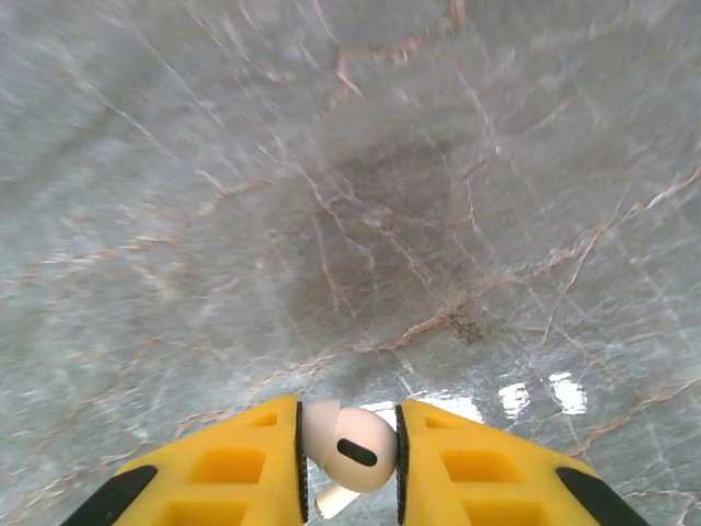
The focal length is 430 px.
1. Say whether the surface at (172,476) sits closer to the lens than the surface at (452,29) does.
Yes
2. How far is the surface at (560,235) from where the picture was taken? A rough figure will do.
Roughly 11 centimetres
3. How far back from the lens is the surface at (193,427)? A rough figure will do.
Roughly 13 centimetres
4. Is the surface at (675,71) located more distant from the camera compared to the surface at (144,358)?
No
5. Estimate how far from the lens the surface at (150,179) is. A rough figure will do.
Roughly 11 centimetres
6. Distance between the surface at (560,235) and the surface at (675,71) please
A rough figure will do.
Roughly 5 centimetres
